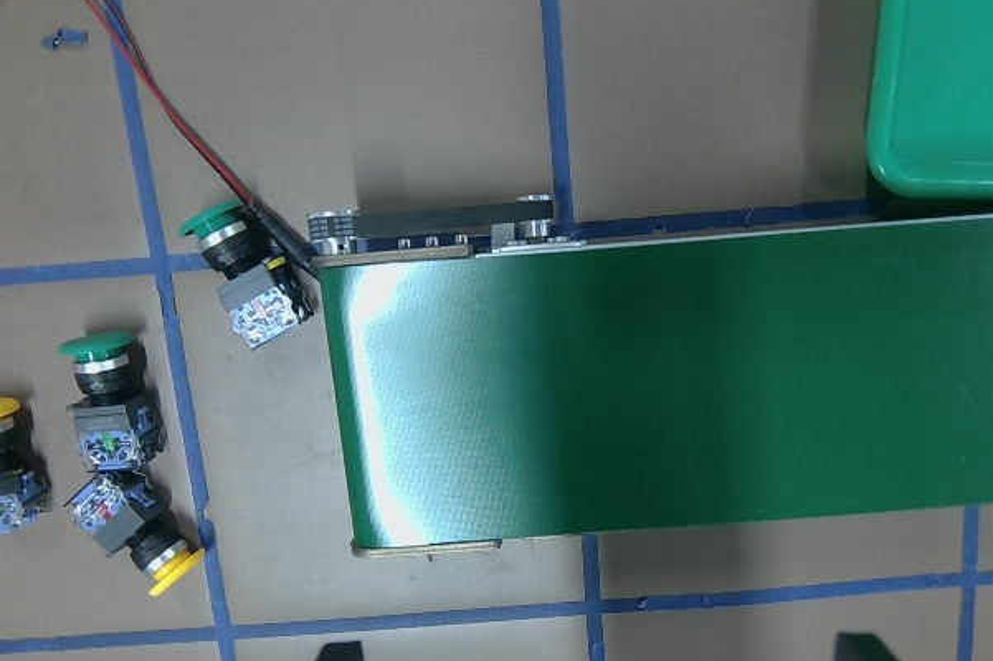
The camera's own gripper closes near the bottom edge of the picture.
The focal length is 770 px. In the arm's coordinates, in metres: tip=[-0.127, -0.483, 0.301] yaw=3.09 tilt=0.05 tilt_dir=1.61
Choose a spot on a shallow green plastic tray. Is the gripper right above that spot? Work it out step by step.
Shallow green plastic tray: at (964, 103)
Spot straight below the gripper: (558, 416)
Error right in the picture ≈ 0.231 m
Error up in the picture ≈ 0.161 m
Picture right, in the arm's axes = (cos(yaw), sin(yaw)) = (cos(3.09), sin(3.09)) = (-0.999, 0.052)
Picture up, in the arm's axes = (-sin(yaw), cos(yaw)) = (-0.052, -0.999)
Move = error right × picture right + error up × picture up = 0.231 × (-0.999, 0.052) + 0.161 × (-0.052, -0.999) = (-0.239, -0.149) m
New position = tip + move = (-0.127, -0.483) + (-0.239, -0.149) = (-0.366, -0.632) m
Length of the move = √((-0.239)² + (-0.149)²) = 0.282 m
Lined up (within 0.02 m)? 0.282 ≥ 0.02, so no
